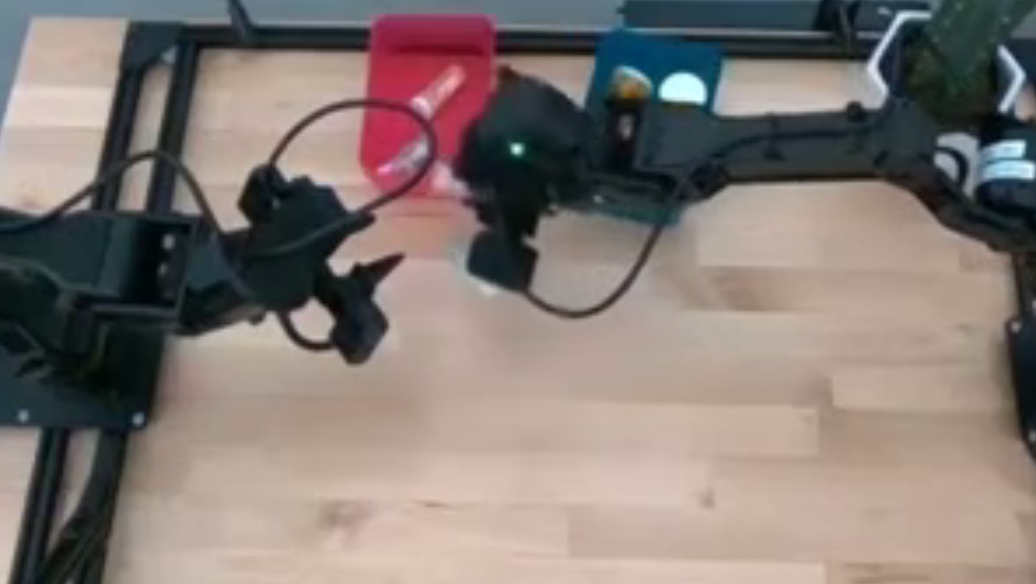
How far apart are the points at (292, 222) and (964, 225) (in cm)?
49.0
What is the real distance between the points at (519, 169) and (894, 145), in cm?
31.7
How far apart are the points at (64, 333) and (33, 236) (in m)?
0.163
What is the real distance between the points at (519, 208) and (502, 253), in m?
0.044
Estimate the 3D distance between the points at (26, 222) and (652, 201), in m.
0.441
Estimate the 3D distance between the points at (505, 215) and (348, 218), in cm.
15.3
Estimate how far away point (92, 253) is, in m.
0.775
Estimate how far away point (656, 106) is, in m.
0.842
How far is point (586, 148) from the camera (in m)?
0.847
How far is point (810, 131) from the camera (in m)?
0.776
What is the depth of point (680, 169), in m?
0.808
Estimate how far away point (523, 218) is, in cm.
96.4
